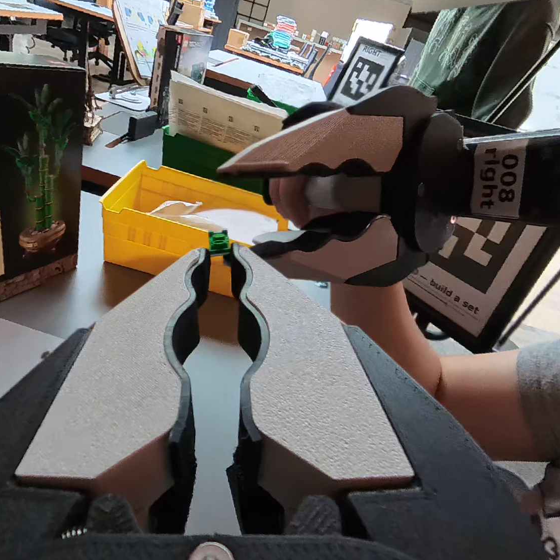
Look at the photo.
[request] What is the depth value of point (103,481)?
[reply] 60 millimetres
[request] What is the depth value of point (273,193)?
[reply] 259 millimetres
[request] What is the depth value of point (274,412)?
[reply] 75 millimetres
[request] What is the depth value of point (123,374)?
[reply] 79 millimetres
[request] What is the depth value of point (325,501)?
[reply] 61 millimetres
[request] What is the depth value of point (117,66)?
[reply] 4662 millimetres
